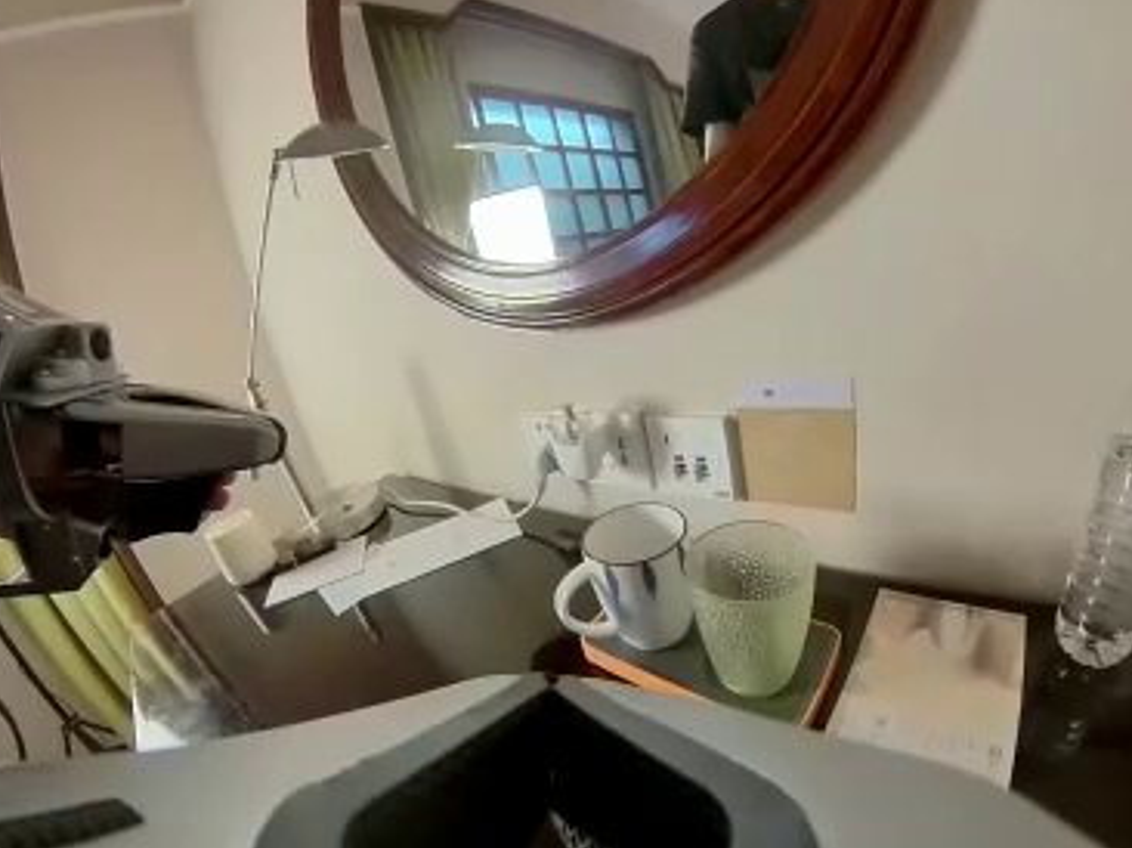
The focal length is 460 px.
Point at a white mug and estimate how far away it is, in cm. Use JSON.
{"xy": [629, 567], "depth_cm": 29.5}
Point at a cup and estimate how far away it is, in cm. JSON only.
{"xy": [753, 574], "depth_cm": 28.9}
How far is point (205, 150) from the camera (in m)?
1.03
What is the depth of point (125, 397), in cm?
19.7
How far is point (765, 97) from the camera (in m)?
0.26
